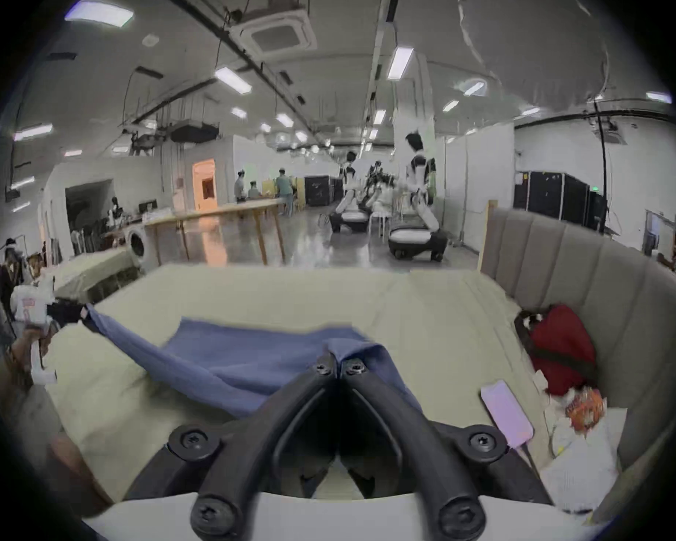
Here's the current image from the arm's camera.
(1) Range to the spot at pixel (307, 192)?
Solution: About 7.597 m.
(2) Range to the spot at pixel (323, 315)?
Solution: About 0.648 m.
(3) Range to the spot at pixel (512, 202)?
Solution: About 1.695 m.
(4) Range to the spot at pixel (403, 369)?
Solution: About 0.427 m.
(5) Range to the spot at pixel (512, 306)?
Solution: About 0.585 m.
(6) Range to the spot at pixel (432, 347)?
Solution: About 0.481 m.
